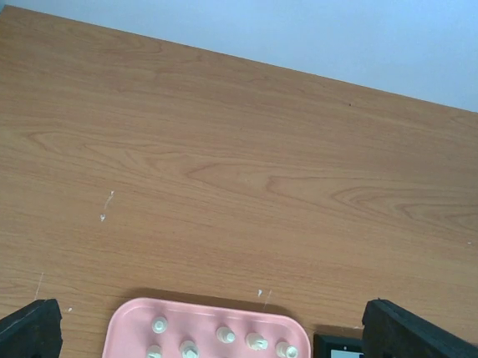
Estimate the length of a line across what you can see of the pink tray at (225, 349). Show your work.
Actual size ≈ 22.2 cm
Edges: (104, 349), (309, 349)
Size in the image = 309 - 104 = 205 px
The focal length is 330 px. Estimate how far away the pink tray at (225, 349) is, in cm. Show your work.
Depth = focal length * actual size / size in the image = 330 * 22.2 / 205 = 35.7 cm
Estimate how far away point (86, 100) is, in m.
0.436
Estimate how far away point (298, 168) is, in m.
0.447
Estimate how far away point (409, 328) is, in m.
0.072
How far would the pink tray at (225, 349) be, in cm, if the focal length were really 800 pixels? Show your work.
Depth = focal length * actual size / size in the image = 800 * 22.2 / 205 = 86.6 cm
